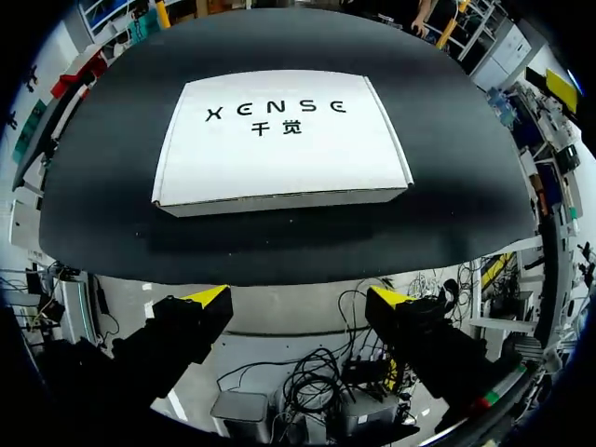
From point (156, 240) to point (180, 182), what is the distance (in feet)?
0.222

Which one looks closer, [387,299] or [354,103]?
[387,299]

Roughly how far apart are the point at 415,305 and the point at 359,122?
14.3 cm

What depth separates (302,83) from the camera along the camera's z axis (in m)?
0.155

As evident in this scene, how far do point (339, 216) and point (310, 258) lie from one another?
44mm

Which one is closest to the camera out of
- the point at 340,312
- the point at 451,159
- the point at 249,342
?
the point at 451,159

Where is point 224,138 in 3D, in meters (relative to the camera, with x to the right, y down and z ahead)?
(-0.057, -0.061, 0.134)

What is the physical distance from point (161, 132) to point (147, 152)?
0.029 metres

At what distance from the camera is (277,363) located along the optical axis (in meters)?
0.677

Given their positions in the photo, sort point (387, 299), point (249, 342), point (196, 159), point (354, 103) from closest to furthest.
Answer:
point (387, 299) < point (196, 159) < point (354, 103) < point (249, 342)

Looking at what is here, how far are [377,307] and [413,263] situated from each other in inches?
3.90

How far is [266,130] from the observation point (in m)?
0.137

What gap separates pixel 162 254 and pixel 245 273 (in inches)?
3.16

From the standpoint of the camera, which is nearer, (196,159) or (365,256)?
(196,159)

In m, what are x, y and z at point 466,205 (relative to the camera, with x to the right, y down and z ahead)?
(0.213, -0.017, 0.185)

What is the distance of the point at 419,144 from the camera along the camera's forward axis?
0.644ft

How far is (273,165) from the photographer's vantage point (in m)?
0.131

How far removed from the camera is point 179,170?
0.125 metres

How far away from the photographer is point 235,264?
14.9 centimetres

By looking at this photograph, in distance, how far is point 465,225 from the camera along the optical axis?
0.177 meters

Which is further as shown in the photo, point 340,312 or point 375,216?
point 340,312

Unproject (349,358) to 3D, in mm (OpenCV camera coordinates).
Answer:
(226, 632, 701)

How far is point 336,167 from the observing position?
0.135 meters
